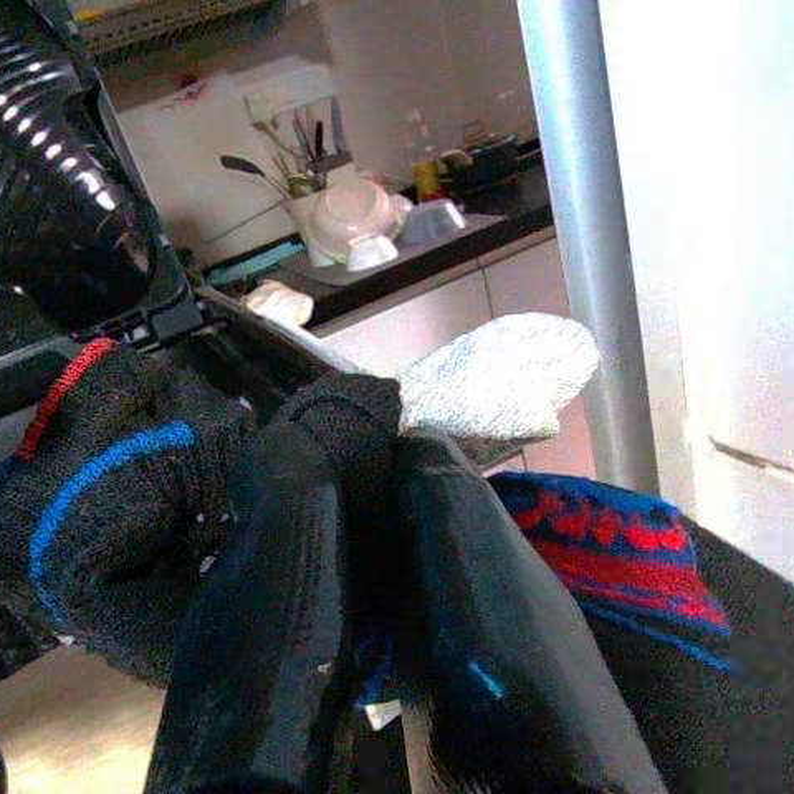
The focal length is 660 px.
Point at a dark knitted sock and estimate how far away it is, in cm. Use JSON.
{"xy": [91, 530], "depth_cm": 9.9}
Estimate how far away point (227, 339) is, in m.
0.601
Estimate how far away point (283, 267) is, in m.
1.274
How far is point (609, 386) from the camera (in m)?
0.302
